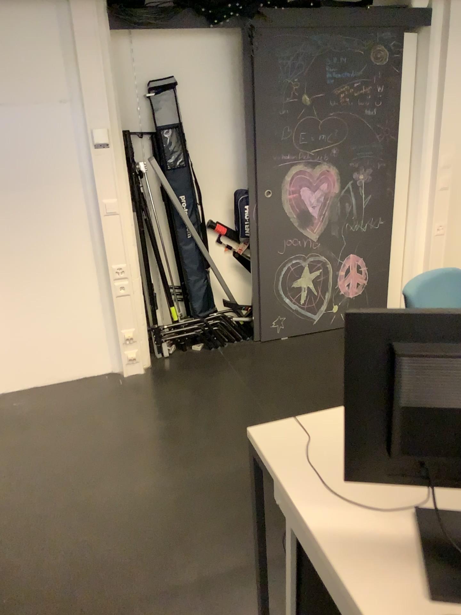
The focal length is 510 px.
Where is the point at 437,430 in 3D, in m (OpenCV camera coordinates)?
(0.36, 0.22, 0.89)

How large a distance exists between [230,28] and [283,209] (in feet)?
3.85

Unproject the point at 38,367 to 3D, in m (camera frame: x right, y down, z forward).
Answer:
(-1.20, 0.42, 3.21)

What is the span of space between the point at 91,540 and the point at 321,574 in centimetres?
131

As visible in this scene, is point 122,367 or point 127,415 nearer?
point 127,415

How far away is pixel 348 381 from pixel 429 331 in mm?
166

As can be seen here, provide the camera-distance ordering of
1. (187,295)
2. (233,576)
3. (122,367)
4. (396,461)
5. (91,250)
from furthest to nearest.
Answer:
(187,295)
(122,367)
(91,250)
(233,576)
(396,461)

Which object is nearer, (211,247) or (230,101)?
(230,101)

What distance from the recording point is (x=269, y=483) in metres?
1.67

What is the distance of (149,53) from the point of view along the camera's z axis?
123 inches

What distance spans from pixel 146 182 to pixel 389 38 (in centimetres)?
179

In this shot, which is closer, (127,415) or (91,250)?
(127,415)

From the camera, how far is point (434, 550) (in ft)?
3.17

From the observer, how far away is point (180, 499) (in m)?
2.20

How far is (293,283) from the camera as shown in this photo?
3.59 m

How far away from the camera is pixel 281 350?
3549 mm

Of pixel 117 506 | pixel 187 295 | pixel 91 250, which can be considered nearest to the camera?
pixel 117 506

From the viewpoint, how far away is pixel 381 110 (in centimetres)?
338

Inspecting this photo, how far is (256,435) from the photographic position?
4.54 ft

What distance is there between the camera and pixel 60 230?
2.98m

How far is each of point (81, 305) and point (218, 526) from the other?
167 cm

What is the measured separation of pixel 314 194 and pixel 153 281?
122cm

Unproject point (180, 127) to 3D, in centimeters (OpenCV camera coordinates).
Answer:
(-32, -111, 326)
